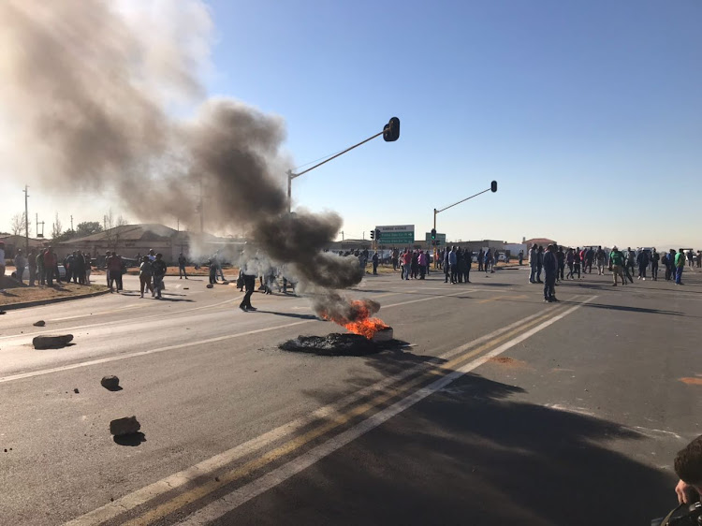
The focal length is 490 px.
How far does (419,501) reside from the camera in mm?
3152

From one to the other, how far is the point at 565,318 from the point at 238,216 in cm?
785

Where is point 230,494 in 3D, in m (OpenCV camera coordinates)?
(-0.78, 1.51, 3.21)

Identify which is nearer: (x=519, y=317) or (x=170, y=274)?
(x=519, y=317)

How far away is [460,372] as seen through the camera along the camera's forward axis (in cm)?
639

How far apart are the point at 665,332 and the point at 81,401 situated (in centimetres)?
1016

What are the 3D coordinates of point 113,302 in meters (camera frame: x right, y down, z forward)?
(-7.75, 1.30, 16.09)

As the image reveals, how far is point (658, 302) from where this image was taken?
15305 millimetres

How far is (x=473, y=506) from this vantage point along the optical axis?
10.2 feet

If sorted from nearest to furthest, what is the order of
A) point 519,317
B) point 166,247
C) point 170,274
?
point 519,317
point 170,274
point 166,247

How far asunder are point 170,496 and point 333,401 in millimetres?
2204

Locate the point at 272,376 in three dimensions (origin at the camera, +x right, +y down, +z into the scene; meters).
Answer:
(-0.98, 1.43, 6.18)

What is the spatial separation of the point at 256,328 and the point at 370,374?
14.3 feet

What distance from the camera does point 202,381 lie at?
19.6 feet

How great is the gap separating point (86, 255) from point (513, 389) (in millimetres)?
24865

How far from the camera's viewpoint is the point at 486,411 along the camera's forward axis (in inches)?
193

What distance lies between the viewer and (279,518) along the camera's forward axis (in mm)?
2928

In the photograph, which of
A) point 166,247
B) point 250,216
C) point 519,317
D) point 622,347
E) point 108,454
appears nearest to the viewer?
point 108,454

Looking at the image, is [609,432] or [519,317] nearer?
[609,432]

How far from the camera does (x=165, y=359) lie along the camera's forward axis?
7211 millimetres

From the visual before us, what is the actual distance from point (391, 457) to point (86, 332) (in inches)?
324

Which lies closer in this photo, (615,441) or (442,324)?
(615,441)

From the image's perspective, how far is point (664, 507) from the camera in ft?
10.1
